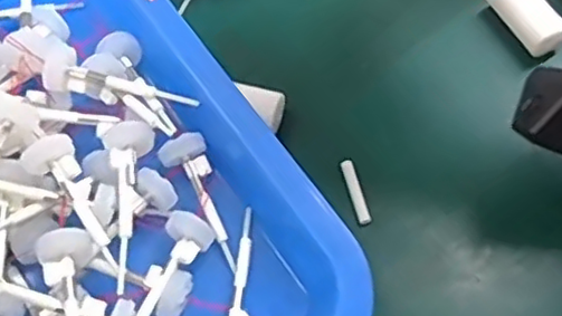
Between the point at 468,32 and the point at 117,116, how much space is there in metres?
0.184

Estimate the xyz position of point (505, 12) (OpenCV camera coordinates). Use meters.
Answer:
(0.114, -0.074, 0.350)

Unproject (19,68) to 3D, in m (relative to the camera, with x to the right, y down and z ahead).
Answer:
(-0.119, -0.041, 0.315)

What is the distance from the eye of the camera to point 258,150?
29.2 centimetres

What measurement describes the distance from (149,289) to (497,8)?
8.68 inches

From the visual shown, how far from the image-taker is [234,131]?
0.297 m

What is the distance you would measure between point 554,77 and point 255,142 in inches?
4.78

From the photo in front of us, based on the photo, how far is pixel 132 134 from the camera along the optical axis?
29.5 cm

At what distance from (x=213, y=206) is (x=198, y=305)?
44 mm

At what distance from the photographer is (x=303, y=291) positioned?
0.299 m

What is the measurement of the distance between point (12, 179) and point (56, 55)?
6.1cm

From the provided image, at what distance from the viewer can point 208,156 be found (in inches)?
12.29

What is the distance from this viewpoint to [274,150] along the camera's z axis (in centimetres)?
29.1

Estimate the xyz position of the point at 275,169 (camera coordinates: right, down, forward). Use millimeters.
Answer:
(-2, 4, 289)

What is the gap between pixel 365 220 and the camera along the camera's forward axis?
311 millimetres

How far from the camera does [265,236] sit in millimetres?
307

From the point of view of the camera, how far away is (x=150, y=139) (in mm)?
297

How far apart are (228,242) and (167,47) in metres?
0.093
